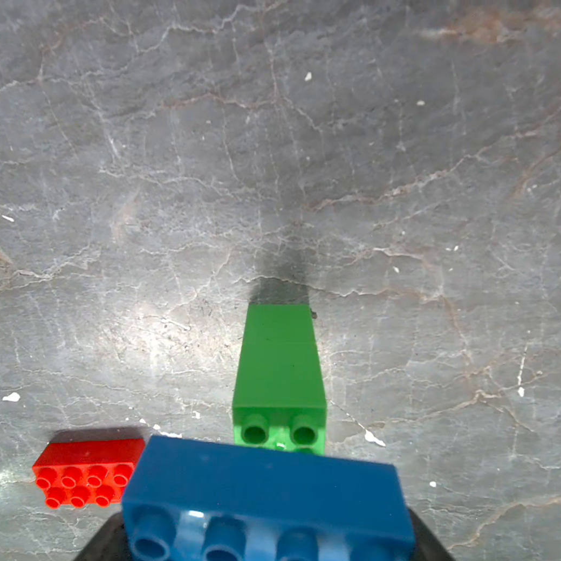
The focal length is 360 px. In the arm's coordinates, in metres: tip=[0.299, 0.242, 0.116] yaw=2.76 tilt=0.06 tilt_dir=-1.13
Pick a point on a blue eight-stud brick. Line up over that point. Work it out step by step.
Blue eight-stud brick: pixel (268, 505)
Going straight down, the gripper lands at: (265, 529)
Offset right in the picture ≈ 0.001 m
Offset up in the picture ≈ 0.019 m
Picture right, in the arm's axes = (cos(yaw), sin(yaw)) = (cos(2.76), sin(2.76)) = (-0.928, 0.372)
Picture up, in the arm's axes = (-sin(yaw), cos(yaw)) = (-0.372, -0.928)
Move = offset right × picture right + offset up × picture up = 0.001 × (-0.928, 0.372) + 0.019 × (-0.372, -0.928) = (-0.008, -0.017) m
Goal = tip + move = (0.299, 0.242) + (-0.008, -0.017) = (0.291, 0.225) m
Distance to move = √((-0.008)² + (-0.017)²) = 0.019 m
Lined up to begin with (within 0.02 m)? 0.019 < 0.02, so yes
